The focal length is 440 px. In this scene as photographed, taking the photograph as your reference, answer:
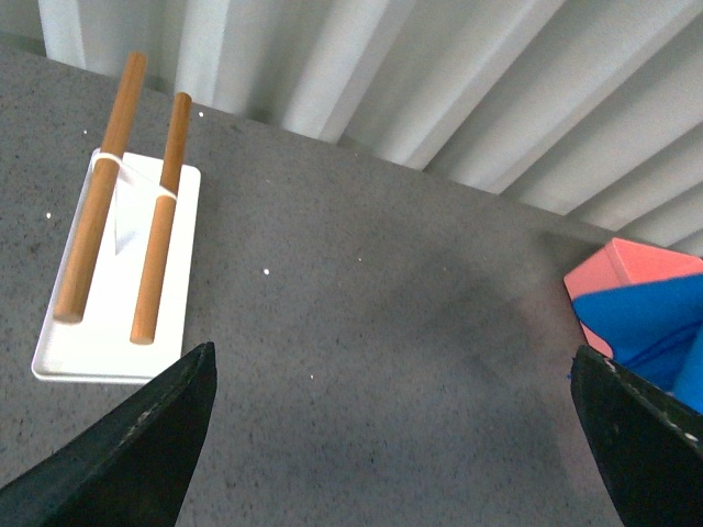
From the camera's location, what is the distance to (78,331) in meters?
0.362

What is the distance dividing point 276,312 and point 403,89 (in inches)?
13.62

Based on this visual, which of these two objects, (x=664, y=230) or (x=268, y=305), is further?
(x=664, y=230)

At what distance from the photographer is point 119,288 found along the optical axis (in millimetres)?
395

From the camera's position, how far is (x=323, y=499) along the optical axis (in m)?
0.378

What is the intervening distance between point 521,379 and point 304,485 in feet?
1.026

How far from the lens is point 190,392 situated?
84 mm

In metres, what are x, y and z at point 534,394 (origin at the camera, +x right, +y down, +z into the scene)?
(0.230, 0.156, 0.546)

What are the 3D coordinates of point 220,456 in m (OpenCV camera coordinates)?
(-0.108, 0.154, 0.361)

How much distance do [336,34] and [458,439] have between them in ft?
1.528

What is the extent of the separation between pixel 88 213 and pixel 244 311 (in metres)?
0.195

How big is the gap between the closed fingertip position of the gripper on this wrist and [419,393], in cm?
39.7

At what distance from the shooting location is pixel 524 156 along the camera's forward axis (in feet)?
2.168

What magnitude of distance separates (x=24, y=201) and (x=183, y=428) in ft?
1.401

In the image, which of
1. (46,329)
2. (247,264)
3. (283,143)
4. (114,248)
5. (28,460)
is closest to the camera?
(28,460)

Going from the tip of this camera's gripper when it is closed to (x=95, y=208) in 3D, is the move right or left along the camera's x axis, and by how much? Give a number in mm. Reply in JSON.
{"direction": "left", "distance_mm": 170}

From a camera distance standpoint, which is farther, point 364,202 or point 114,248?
point 364,202

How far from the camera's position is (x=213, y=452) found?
1.181 feet

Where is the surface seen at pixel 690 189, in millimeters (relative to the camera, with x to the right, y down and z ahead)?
(635, -151, 812)

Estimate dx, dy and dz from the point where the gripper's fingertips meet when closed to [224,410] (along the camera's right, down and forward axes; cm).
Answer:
(-11.9, 10.1, 28.0)

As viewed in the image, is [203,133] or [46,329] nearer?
[46,329]

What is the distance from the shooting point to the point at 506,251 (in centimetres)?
68.7

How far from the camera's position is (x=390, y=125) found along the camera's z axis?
63.4cm

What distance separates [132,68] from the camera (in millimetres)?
352

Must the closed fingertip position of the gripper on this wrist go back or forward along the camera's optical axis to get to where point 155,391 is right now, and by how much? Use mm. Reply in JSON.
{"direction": "back", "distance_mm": 22}

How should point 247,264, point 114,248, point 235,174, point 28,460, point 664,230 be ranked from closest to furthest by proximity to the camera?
1. point 28,460
2. point 114,248
3. point 247,264
4. point 235,174
5. point 664,230
